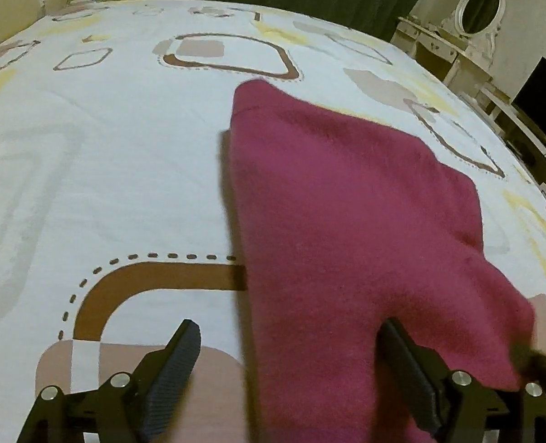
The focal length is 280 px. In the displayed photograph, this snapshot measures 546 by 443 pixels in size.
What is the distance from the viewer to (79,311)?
0.425 ft

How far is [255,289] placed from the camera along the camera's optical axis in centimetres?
14.1

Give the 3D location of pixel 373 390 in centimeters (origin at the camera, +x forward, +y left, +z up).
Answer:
(9.7, -4.3, -7.2)

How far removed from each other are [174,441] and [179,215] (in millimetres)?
146

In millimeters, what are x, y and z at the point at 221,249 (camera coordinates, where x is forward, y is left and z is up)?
(182, 34, -18)

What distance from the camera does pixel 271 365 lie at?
0.114 meters

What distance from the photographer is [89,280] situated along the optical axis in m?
0.143

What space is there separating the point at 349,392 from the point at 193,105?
0.309m

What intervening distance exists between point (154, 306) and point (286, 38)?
712 millimetres

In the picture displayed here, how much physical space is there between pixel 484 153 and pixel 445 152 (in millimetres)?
213

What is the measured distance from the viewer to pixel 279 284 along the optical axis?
13.2 cm

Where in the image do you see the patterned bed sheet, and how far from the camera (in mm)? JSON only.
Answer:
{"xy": [84, 164], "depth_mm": 201}

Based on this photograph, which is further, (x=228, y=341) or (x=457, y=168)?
(x=457, y=168)

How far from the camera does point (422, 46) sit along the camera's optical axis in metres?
1.879

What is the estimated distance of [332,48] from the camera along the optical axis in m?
0.653

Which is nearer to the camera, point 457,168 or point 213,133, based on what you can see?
point 213,133

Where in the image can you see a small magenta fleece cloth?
(347, 236)

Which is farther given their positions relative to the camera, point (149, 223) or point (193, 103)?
point (193, 103)

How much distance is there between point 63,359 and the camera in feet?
0.356
